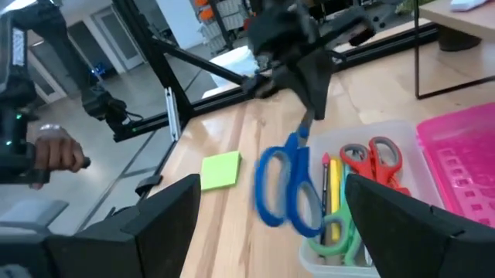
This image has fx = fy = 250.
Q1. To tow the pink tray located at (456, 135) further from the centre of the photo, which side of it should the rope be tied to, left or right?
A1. right

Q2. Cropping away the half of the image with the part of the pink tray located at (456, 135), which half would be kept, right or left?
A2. left

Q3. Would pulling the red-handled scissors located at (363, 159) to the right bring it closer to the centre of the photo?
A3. no

